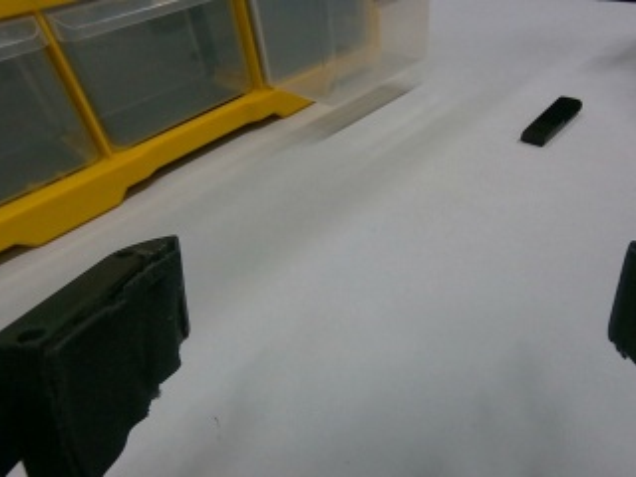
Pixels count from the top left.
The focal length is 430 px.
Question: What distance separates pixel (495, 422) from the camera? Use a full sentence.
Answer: The depth of pixel (495, 422) is 13.9 centimetres.

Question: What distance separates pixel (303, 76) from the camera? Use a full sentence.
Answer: The depth of pixel (303, 76) is 29.5 centimetres.

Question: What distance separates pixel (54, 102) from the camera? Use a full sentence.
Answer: The depth of pixel (54, 102) is 24.7 centimetres.

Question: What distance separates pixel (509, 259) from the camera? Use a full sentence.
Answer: The depth of pixel (509, 259) is 19.5 centimetres.

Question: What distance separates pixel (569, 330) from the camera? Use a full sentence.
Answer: The depth of pixel (569, 330) is 16.1 centimetres.

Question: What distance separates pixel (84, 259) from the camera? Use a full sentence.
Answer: The depth of pixel (84, 259) is 23.9 centimetres.

